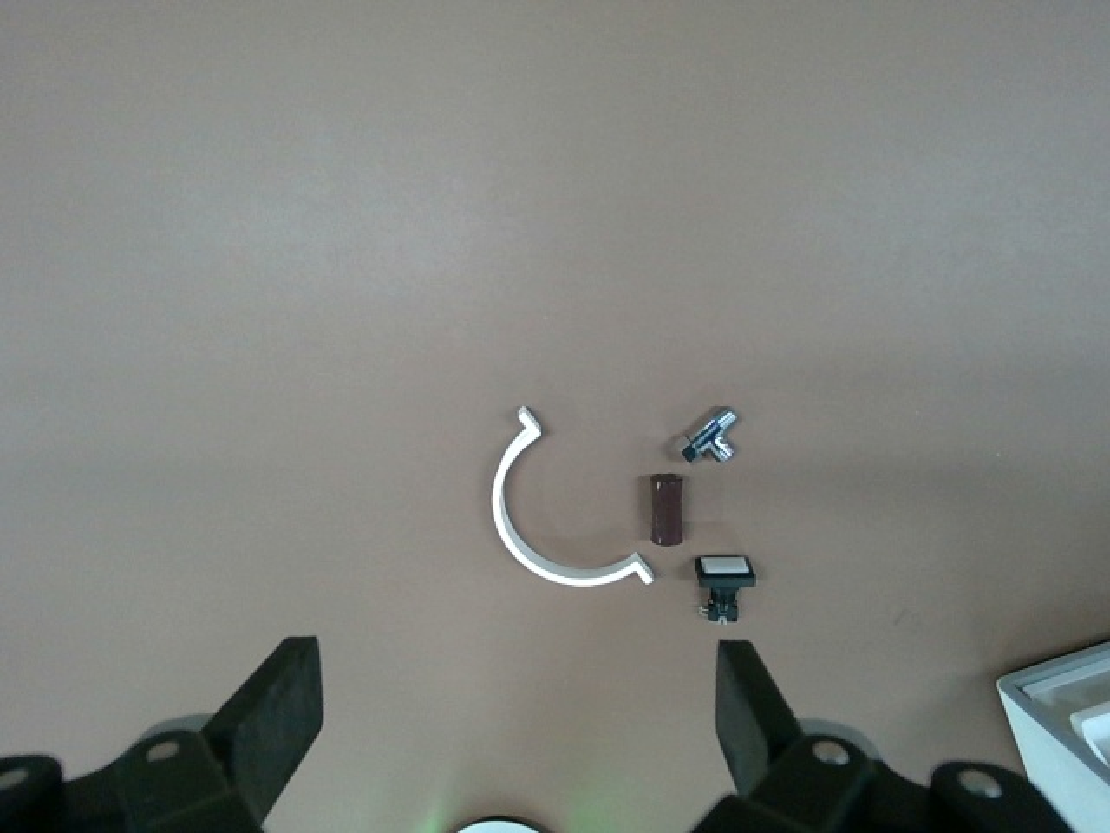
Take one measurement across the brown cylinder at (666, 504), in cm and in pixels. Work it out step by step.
Real size ≈ 6.5 cm
Edges: (666, 474), (666, 545)
Size in pixels = 545 - 474 = 71 px
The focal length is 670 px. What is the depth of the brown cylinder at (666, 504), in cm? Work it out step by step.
Distance from the camera = focal length * real size / size in pixels = 670 * 6.5 / 71 = 61.3 cm
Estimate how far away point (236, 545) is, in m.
0.660
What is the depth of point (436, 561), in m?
0.652
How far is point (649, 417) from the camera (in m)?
0.612
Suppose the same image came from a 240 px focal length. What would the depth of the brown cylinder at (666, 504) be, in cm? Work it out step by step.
Distance from the camera = focal length * real size / size in pixels = 240 * 6.5 / 71 = 22.0 cm
